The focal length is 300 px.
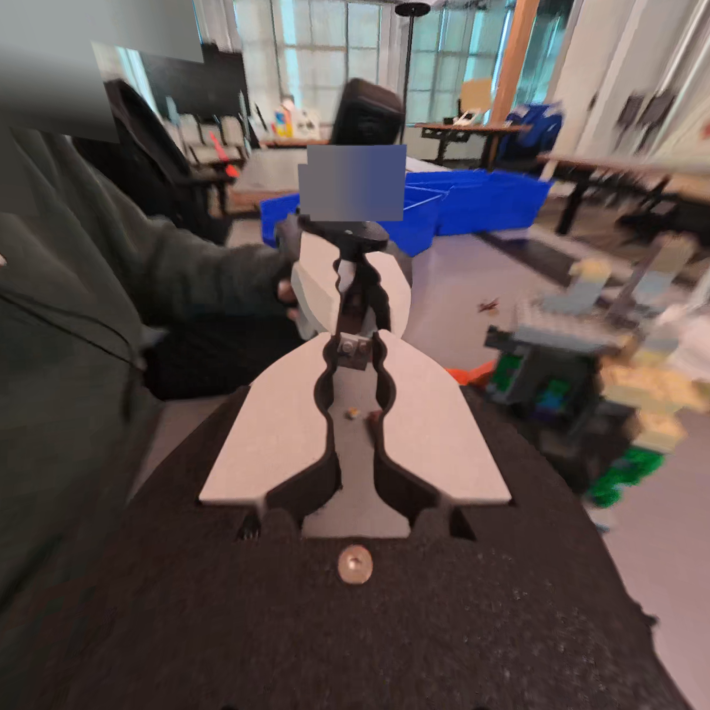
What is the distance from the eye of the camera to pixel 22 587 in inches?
5.68

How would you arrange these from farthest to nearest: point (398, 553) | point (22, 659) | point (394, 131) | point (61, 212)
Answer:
1. point (61, 212)
2. point (394, 131)
3. point (22, 659)
4. point (398, 553)

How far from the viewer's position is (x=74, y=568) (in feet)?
0.539

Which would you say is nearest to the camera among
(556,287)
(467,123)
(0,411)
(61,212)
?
(0,411)

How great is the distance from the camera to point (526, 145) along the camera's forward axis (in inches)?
133.63

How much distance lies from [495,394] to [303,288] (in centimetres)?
20.7

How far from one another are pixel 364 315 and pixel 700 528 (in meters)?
0.273

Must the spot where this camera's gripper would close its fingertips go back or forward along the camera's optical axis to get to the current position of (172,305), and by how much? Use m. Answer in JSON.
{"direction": "forward", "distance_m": 0.209}

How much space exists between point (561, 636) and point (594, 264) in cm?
24.4

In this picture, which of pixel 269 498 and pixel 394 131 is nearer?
pixel 269 498

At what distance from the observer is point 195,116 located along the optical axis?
4.483 m

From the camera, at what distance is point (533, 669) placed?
0.129 feet

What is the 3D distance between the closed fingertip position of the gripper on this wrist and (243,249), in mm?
257

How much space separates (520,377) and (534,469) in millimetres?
213

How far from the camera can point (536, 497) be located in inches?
2.50

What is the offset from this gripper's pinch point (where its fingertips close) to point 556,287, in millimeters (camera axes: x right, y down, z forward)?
(331, -103, 346)

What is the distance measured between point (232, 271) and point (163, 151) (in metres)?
1.453

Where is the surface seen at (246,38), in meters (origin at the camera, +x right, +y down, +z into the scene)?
(-1.784, -5.219, 4.914)

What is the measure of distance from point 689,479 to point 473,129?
3.486 m

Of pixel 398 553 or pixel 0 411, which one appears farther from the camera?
pixel 0 411

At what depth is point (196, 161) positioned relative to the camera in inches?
187.26

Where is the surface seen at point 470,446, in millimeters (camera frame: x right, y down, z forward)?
(29, 23, 75)

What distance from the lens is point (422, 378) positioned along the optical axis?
98 millimetres

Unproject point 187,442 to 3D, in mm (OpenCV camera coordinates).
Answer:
(-43, 22, 76)

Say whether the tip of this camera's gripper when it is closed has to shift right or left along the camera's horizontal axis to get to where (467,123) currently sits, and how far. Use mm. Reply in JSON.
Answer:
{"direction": "right", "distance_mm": 1081}

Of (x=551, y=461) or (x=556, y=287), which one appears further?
(x=556, y=287)

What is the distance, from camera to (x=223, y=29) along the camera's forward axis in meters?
4.707
